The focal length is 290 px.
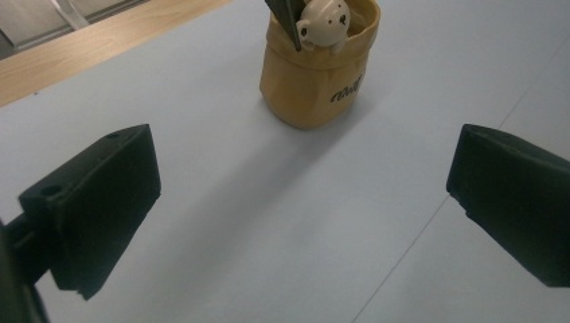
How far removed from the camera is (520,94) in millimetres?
270

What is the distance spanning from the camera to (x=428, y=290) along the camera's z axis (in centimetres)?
17.5

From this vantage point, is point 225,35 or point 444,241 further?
point 225,35

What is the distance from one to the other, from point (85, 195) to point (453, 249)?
0.205m

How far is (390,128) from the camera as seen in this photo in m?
0.242

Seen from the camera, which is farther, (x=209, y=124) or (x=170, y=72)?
(x=170, y=72)

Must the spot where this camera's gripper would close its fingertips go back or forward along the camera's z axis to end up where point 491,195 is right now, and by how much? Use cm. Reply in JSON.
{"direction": "back", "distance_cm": 3.5}

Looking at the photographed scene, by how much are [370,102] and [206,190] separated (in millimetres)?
158

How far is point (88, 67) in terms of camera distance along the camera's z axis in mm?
294

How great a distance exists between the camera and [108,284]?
169 millimetres

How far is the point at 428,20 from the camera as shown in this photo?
32.9 cm

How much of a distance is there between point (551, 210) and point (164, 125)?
234 millimetres

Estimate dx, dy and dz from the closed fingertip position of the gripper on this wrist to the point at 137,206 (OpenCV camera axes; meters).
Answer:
(-0.043, 0.016, -0.033)

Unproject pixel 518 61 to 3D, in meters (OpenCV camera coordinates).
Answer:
(0.239, -0.103, 0.297)

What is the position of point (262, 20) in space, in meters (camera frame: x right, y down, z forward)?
(-0.024, -0.153, 0.317)

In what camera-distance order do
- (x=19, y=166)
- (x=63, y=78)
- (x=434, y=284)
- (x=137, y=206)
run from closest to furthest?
(x=137, y=206) < (x=434, y=284) < (x=19, y=166) < (x=63, y=78)

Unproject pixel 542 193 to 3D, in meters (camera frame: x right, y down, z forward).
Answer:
(0.055, 0.007, 0.062)

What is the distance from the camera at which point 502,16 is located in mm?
339

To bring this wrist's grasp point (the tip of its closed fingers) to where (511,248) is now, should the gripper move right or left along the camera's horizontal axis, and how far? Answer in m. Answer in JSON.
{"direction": "right", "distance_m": 0.050}

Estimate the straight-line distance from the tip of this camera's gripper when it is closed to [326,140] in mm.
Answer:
128

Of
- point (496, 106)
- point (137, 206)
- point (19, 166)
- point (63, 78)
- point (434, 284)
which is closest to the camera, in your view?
point (137, 206)

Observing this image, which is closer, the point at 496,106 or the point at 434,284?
the point at 434,284

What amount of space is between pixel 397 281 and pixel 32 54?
401 millimetres

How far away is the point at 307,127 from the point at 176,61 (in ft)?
0.480

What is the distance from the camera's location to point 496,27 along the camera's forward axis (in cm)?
32.8

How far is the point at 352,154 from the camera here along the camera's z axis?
227mm

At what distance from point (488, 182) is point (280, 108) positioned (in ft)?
0.549
